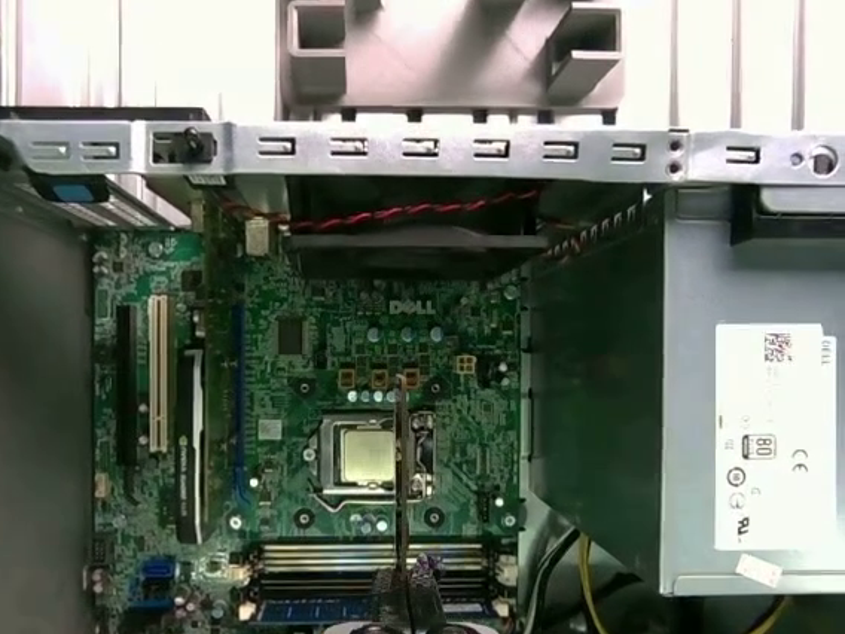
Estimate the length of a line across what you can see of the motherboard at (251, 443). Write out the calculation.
Actual size ≈ 24.2 cm
Edge pixels: (95, 443), (518, 443)
Apparent size = 518 - 95 = 423 px
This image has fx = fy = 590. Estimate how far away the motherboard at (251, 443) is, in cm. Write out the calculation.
Depth = focal length × actual size / apparent size = 590 × 24.2 / 423 = 33.8 cm
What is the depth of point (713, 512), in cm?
20.1
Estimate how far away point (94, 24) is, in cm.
34.5
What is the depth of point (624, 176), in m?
0.185
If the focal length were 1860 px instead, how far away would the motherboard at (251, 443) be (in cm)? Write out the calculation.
Depth = focal length × actual size / apparent size = 1860 × 24.2 / 423 = 106.4 cm
